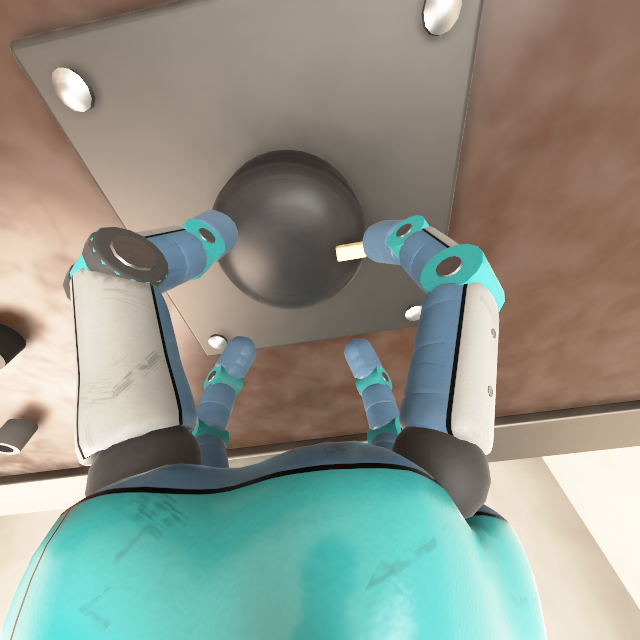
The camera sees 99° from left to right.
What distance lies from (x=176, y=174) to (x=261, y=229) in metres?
0.066

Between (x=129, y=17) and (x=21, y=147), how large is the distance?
96mm

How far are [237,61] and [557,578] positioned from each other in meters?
3.134

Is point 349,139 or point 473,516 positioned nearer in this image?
point 473,516

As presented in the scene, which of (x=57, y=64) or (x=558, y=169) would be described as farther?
(x=558, y=169)

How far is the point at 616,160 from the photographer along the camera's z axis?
0.167 m

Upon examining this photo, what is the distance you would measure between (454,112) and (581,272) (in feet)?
0.575

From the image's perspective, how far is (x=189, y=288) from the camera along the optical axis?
0.667 feet

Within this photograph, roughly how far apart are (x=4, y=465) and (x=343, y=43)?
0.631 meters

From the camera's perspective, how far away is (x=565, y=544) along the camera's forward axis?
6.661 feet

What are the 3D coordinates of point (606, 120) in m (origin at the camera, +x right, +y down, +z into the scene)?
(0.161, -0.112, 0.153)

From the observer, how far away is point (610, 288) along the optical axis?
231mm

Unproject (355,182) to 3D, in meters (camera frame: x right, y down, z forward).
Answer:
(0.021, -0.081, 0.161)

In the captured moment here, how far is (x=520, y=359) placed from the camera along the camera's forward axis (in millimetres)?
288

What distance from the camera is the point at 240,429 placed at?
0.355 m

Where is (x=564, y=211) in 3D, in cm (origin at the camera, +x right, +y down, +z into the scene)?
(16.7, -7.4, 18.6)

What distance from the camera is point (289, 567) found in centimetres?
2.5

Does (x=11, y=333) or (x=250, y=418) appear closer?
(x=11, y=333)

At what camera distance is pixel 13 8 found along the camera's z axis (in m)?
0.117

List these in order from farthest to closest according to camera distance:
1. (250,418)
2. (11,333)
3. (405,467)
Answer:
(250,418) > (11,333) > (405,467)

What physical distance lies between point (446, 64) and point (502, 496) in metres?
3.092

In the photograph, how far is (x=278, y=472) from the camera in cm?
3.3

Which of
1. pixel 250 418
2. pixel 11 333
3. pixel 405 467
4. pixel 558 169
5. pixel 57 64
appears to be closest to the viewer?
pixel 405 467
